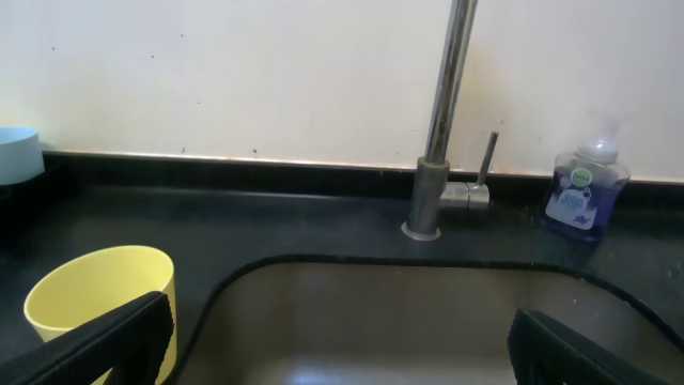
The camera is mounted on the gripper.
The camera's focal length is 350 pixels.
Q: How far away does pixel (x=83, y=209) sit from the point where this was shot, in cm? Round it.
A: 46 centimetres
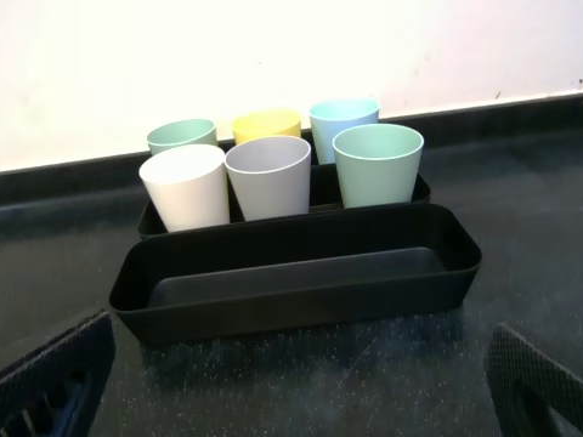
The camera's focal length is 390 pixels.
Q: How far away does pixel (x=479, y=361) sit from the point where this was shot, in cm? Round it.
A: 25 centimetres
